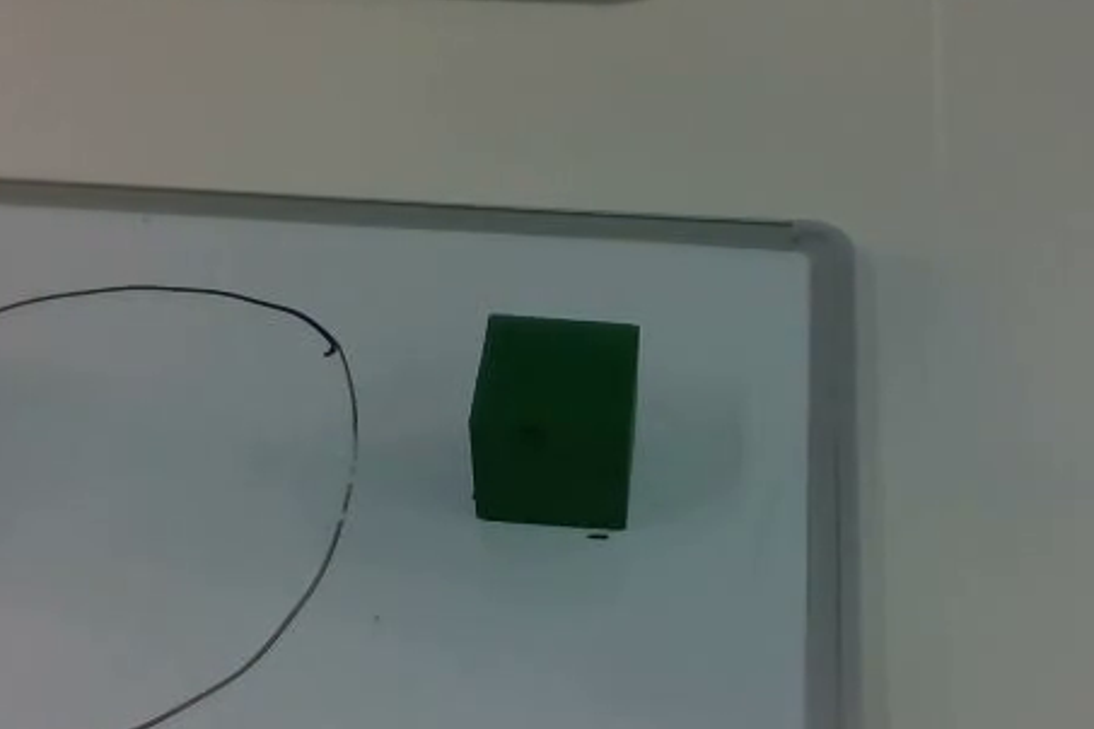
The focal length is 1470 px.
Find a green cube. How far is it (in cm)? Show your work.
Pixel: (554, 416)
Opposite edges: (544, 525), (560, 320)
Size in pixels = √((560 − 544)² + (525 − 320)²) = 206 px
Real size ≈ 6.7 cm
Depth = focal length × real size / size in pixels = 1470 × 6.7 / 206 = 47.8 cm
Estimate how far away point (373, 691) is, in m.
0.447
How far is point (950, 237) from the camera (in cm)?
59.3
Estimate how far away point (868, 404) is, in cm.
53.2
